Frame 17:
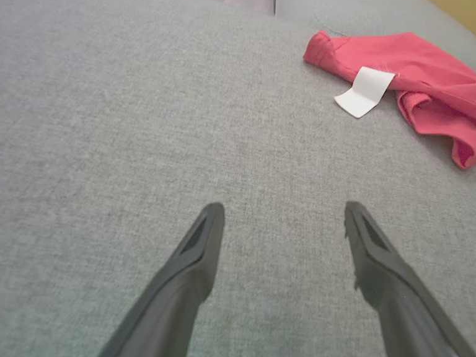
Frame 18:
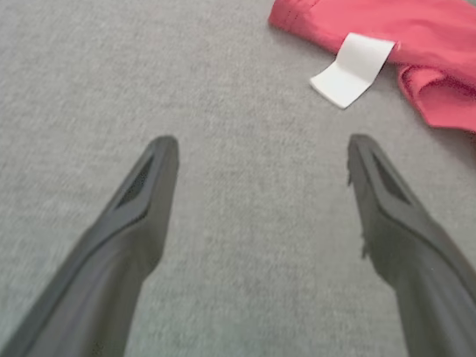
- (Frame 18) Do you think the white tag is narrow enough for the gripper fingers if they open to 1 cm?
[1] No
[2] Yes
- [1] No
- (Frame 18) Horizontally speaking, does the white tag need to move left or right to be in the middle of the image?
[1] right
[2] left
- [2] left
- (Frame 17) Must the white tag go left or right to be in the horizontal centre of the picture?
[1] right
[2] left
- [2] left
